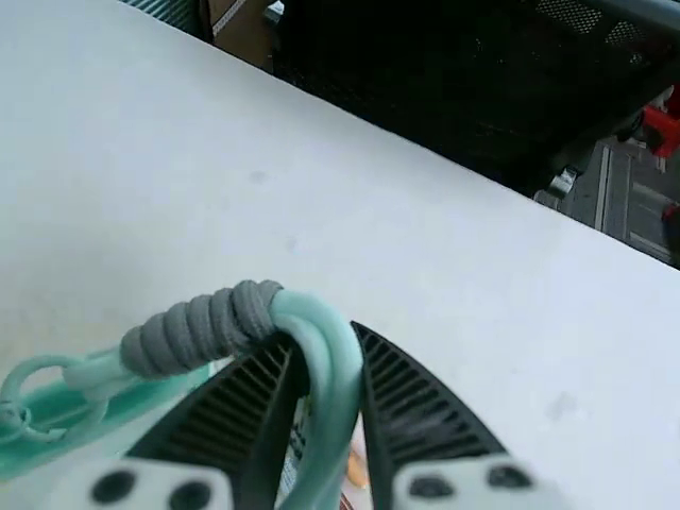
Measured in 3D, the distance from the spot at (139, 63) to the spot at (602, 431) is 506 millimeters.
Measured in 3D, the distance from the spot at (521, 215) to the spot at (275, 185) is 234 millimeters.
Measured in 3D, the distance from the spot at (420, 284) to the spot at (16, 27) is 434 millimeters.
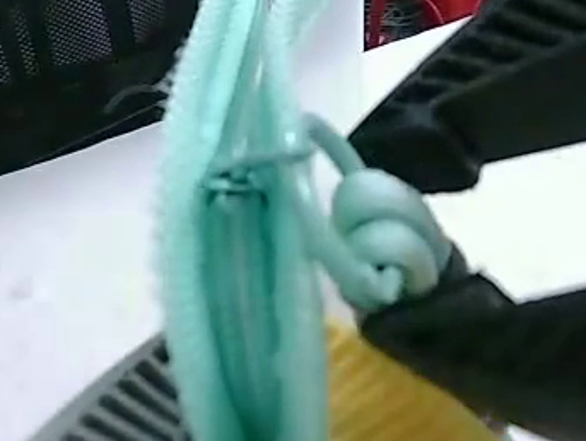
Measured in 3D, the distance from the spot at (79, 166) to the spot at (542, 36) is 427 millimeters.
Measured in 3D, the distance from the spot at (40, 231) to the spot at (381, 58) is 287 millimeters.
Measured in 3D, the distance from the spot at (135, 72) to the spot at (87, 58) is 52 millimeters.
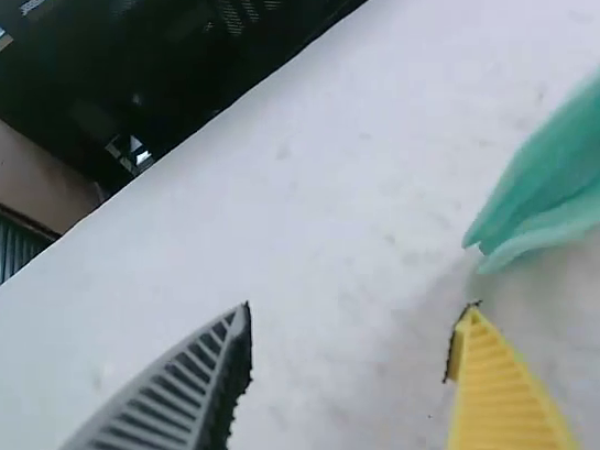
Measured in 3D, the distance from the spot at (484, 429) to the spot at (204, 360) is 59 millimeters.
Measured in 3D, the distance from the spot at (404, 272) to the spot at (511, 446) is 212 millimeters.
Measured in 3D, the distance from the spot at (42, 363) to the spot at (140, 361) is 112 millimeters.
